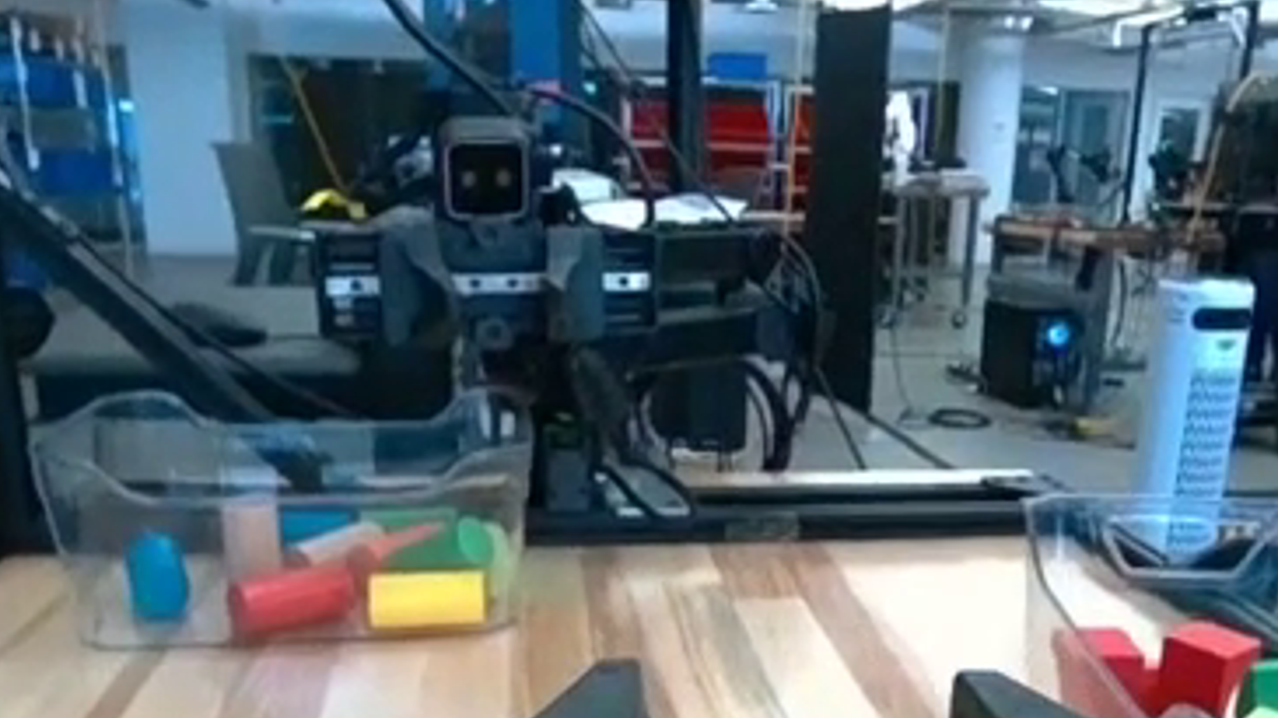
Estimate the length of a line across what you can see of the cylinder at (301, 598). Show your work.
True size ≈ 6.8 cm
Endpoints: (228, 612), (359, 588)
Size in pixels = √((359 - 228)² + (612 - 588)²) = 133 px
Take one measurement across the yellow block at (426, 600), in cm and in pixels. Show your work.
True size ≈ 6.1 cm
Endpoints: (369, 600), (484, 600)
Size in pixels = 484 - 369 = 115 px
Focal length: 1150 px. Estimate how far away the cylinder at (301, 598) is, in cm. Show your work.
Distance = focal length · true size / size in pixels = 1150 · 6.8 / 133 = 58.8 cm
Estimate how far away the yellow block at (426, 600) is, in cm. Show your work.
Distance = focal length · true size / size in pixels = 1150 · 6.1 / 115 = 61.0 cm
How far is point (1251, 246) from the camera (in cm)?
435.7
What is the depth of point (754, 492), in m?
0.860
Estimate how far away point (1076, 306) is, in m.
4.637
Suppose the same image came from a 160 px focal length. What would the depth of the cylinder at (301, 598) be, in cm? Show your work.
Distance = focal length · true size / size in pixels = 160 · 6.8 / 133 = 8.2 cm
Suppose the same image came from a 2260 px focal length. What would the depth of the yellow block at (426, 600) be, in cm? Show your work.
Distance = focal length · true size / size in pixels = 2260 · 6.1 / 115 = 119.9 cm
